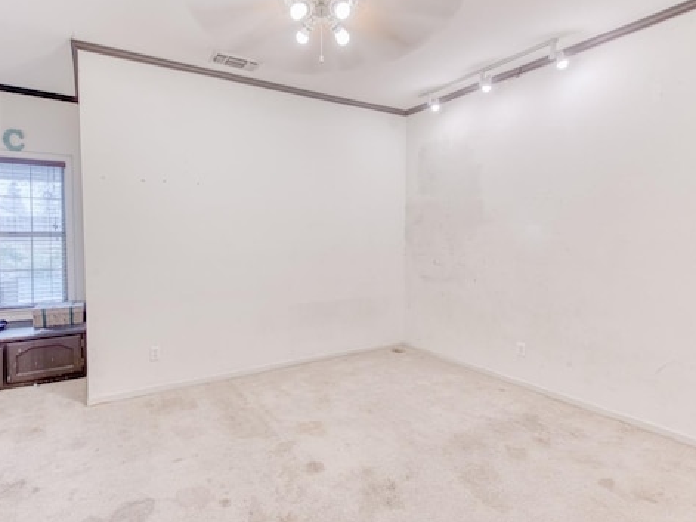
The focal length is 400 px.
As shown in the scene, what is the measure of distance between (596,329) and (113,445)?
349 centimetres

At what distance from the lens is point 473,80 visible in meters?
3.82

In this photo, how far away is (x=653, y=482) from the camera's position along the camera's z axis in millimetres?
2385

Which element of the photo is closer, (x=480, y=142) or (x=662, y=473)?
(x=662, y=473)

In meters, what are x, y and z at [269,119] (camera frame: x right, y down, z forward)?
(-0.77, -1.36, 3.69)

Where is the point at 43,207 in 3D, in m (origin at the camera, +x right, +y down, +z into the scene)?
(-3.13, -0.54, 3.69)

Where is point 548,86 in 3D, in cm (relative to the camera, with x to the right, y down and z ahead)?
(160, -142, 342)

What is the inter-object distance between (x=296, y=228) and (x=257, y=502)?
2.49 m

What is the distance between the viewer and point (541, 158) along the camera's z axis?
3.50 metres

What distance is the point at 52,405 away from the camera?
284 cm

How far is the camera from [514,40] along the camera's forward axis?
3086 mm

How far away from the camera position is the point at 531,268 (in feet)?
11.8

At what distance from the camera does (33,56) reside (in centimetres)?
284

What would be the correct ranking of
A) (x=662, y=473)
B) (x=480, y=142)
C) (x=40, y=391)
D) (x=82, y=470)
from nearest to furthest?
(x=82, y=470) < (x=662, y=473) < (x=40, y=391) < (x=480, y=142)

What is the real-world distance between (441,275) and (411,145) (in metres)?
1.54

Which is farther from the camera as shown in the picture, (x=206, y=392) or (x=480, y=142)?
(x=480, y=142)

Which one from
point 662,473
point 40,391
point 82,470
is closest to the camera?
point 82,470

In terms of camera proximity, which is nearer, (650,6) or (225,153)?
(650,6)

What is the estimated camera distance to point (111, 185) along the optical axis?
9.51 ft

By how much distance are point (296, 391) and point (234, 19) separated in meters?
2.84

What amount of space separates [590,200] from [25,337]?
4706mm

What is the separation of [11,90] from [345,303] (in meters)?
3.92

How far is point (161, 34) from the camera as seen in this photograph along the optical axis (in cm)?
265
